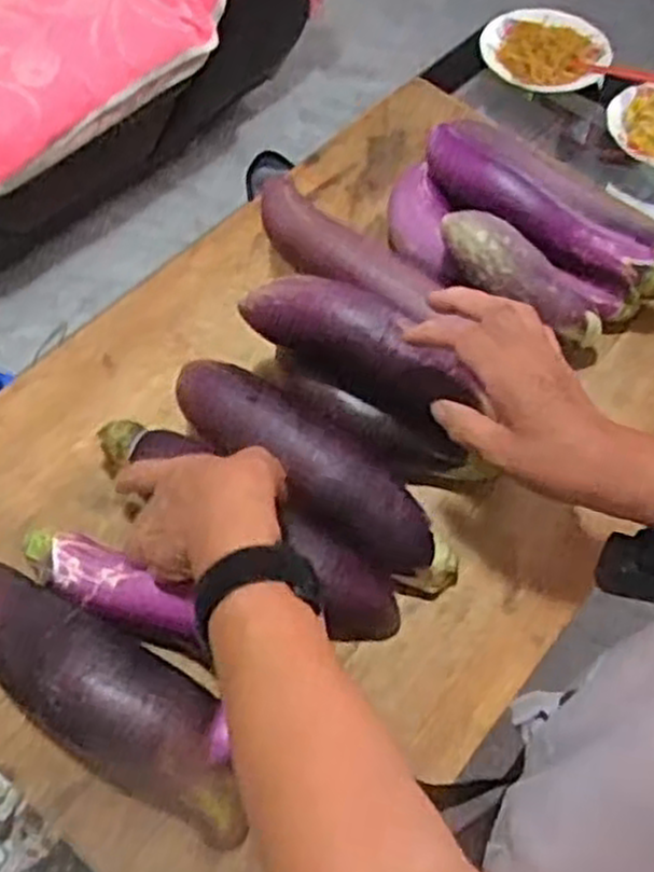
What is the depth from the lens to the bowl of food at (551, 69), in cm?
137.6
